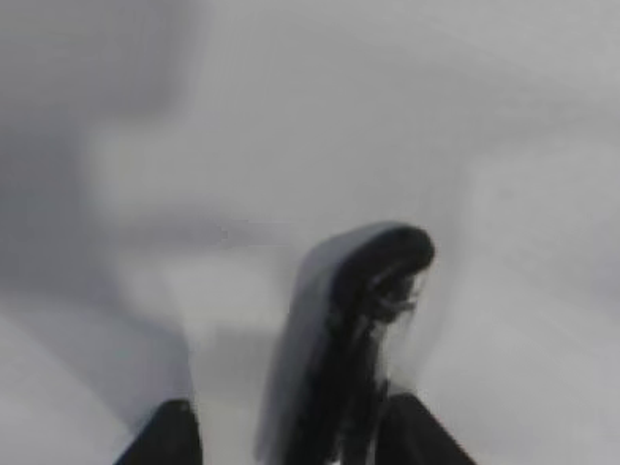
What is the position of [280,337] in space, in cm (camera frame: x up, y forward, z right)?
(-1.6, 11.4, -0.4)

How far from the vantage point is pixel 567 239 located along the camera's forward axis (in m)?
0.11

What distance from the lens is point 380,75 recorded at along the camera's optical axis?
3.97 inches

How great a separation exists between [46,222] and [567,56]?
0.07 meters

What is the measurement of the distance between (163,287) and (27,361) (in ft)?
0.09

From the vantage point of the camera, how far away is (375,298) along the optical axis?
4.15 inches

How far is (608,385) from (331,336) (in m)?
0.04

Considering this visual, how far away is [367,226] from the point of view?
0.11 metres

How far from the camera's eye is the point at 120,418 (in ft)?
0.40

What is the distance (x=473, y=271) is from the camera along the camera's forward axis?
0.11 meters

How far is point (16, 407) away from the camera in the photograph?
122 millimetres

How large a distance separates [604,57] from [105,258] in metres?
0.07

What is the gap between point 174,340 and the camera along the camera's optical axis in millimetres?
116

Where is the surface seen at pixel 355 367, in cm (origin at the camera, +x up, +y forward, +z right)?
(-1.9, 10.9, 0.6)

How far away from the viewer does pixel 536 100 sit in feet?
0.33

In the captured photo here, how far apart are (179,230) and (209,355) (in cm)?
2.0

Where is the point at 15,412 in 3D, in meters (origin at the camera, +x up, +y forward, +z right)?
(-0.029, 0.122, -0.047)

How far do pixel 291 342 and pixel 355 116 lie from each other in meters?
0.04
